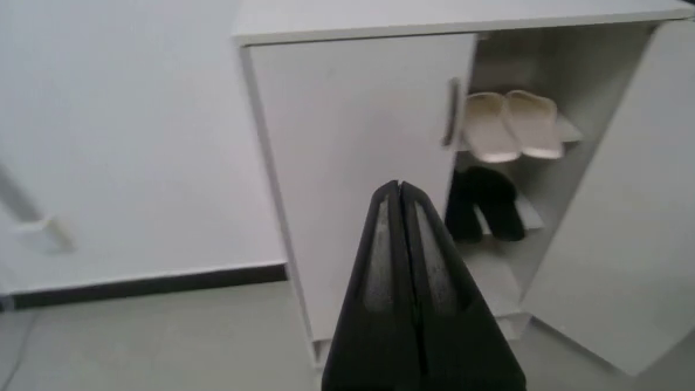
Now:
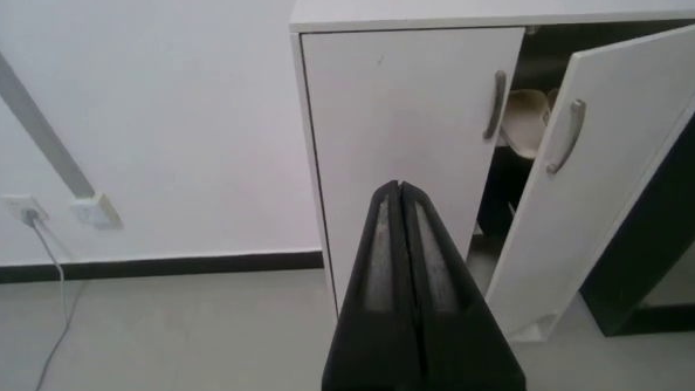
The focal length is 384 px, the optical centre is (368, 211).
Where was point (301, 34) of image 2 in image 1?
[246, 46]
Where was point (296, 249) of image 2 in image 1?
[265, 263]
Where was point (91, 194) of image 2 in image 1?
[40, 218]
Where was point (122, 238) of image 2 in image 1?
[77, 261]
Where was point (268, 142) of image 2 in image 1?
[228, 154]
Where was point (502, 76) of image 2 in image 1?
[457, 83]
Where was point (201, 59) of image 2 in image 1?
[151, 71]
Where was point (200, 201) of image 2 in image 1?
[160, 219]
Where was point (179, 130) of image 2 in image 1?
[132, 146]
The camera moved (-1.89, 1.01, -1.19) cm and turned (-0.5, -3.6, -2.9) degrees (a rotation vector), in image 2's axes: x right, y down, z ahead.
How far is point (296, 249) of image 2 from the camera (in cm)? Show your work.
Same point in image 1: (265, 263)
Lens distortion: small
Corrected for the turn = (265, 263) rotated by (0.5, 3.6, 2.9) degrees = (288, 254)
Parallax in x = 288 - 296 = -8 px, too small to triangulate
Estimated depth ≈ 100.7 cm
